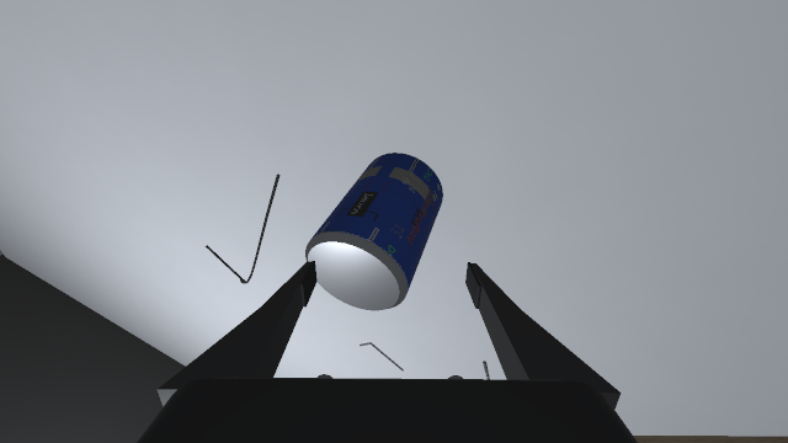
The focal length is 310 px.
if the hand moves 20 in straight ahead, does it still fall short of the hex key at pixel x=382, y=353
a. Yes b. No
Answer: b. No
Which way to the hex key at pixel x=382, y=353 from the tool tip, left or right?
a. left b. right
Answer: a. left
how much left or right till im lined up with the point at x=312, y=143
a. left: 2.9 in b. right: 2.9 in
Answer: a. left: 2.9 in
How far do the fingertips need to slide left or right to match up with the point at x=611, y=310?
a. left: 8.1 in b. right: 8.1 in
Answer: b. right: 8.1 in
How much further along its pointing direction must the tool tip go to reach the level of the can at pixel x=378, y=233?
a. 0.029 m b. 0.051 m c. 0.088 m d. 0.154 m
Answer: a. 0.029 m
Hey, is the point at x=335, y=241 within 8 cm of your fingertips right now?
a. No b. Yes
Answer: b. Yes
